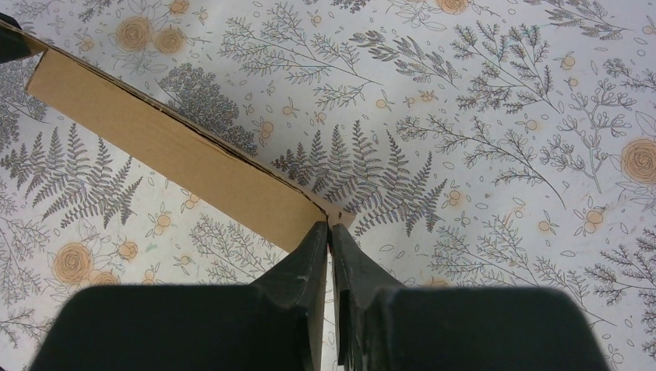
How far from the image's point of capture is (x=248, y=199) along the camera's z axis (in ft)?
0.57

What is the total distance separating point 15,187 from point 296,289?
0.41 metres

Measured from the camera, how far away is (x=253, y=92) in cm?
32.7

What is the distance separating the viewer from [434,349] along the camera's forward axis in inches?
1.17

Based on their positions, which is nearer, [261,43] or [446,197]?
[446,197]

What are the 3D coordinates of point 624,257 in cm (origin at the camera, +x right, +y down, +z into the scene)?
(24.7, 6.0, 27.4)

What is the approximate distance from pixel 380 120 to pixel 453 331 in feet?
0.96

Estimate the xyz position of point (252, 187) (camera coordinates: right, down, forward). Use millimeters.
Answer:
(-39, 1, 174)

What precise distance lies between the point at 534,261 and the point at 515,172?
7.8cm

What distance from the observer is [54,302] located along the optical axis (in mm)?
317

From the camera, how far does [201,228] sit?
12.35 inches

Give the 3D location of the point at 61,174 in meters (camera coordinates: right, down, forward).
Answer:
(-0.267, -0.011, 0.336)

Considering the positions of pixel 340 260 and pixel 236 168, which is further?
pixel 236 168

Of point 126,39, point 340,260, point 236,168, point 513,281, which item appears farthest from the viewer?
point 126,39

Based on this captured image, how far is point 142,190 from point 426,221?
26.9 centimetres

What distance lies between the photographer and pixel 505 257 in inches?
11.17

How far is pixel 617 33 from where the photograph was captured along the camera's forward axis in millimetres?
301

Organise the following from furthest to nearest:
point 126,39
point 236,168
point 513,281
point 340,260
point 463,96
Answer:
point 126,39, point 463,96, point 513,281, point 236,168, point 340,260

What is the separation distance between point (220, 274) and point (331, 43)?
0.793 feet

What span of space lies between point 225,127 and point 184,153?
0.15m

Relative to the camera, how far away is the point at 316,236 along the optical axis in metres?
0.12

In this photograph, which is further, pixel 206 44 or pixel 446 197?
pixel 206 44

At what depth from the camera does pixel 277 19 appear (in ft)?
1.10
